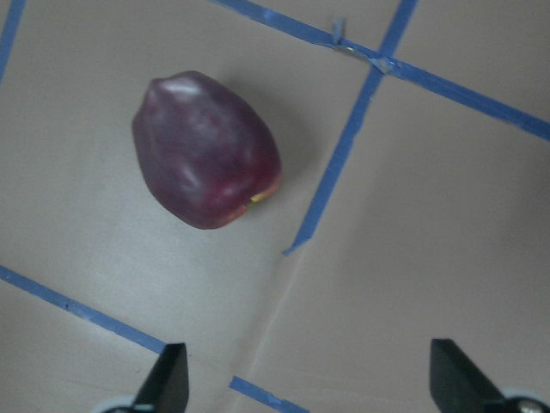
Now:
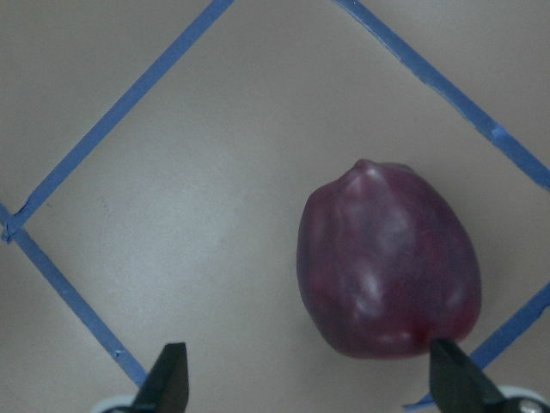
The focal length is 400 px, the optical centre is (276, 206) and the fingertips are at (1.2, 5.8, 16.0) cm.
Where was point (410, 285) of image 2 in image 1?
[210, 159]
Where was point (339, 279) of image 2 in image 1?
[165, 174]
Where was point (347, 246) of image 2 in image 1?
[161, 149]
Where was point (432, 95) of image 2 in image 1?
[207, 4]
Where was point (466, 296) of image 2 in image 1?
[255, 151]
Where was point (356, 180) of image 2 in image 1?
[153, 97]
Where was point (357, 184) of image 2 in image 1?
[155, 100]
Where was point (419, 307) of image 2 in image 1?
[226, 171]
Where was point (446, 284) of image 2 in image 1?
[236, 149]
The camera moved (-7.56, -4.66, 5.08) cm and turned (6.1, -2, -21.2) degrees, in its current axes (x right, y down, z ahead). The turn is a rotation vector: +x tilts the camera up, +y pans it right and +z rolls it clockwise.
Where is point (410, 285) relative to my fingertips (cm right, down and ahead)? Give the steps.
In image 1: (210, 159)
Lens distortion: small
With the camera's turn undone = (210, 159) rotated by (-6.1, 2, 21.2) degrees = (238, 183)
Parallax in x = 238 - 410 = -172 px
Pixels from centre = 238 - 276 = -38 px
Depth = (focal length * move right - pixels from centre * move ahead) / parallax = (400 * (-7.56) - (-38) * 5.08) / (-172) = (-3024 - (-193.04)) / (-172) = -2830.96 / (-172) = 16.5 cm
Right of the camera = (x - centre x) * depth / focal length = (410 - 276) * 16.5 / 400 = 5.5 cm
Down from the camera = (y - centre y) * depth / focal length = (285 - 206) * 16.5 / 400 = 3.3 cm
Offset = (right, down, depth) - fingertips = (5.5, 3.3, 16.5) - (1.2, 5.8, 16.0) = (4.3, -2.5, 0.5) cm
Between the fingers? no
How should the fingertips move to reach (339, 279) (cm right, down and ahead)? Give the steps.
In image 1: (165, 174)
Lens distortion: small
With the camera's turn undone = (165, 174) rotated by (-6.1, 2, 21.2) degrees = (191, 181)
Parallax in x = 191 - 339 = -148 px
Pixels from centre = 191 - 276 = -85 px
Depth = (focal length * move right - pixels from centre * move ahead) / parallax = (400 * (-7.56) - (-85) * 5.08) / (-148) = (-3024 - (-431.8)) / (-148) = -2592.2 / (-148) = 17.5 cm
Right of the camera = (x - centre x) * depth / focal length = (339 - 276) * 17.5 / 400 = 2.8 cm
Down from the camera = (y - centre y) * depth / focal length = (279 - 206) * 17.5 / 400 = 3.2 cm
Offset = (right, down, depth) - fingertips = (2.8, 3.2, 17.5) - (1.2, 5.8, 16.0) = (1.6, -2.6, 1.5) cm
Between the fingers? no
